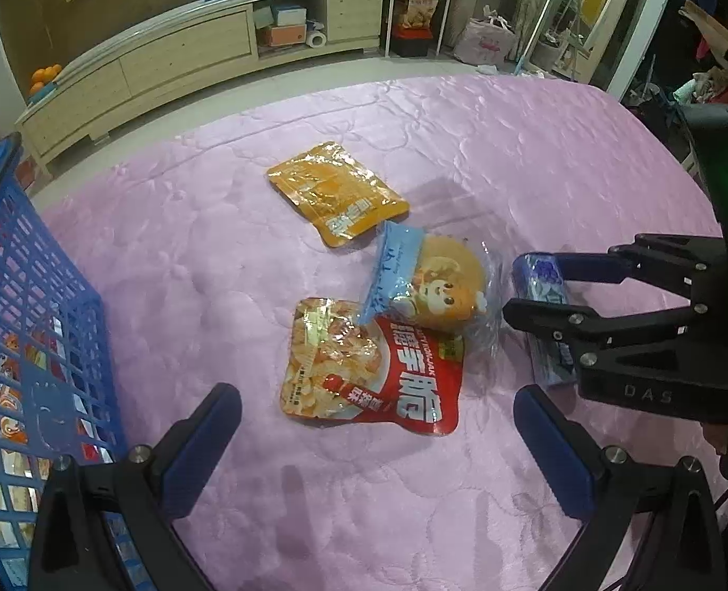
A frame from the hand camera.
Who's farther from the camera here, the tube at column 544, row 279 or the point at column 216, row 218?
point at column 216, row 218
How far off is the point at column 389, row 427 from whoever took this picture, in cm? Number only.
13.9
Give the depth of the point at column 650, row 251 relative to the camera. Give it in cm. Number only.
12.5
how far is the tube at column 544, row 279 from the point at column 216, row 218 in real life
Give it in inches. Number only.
8.0
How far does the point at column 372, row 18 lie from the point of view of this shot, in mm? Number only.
1034
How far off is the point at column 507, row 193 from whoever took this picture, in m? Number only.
0.211
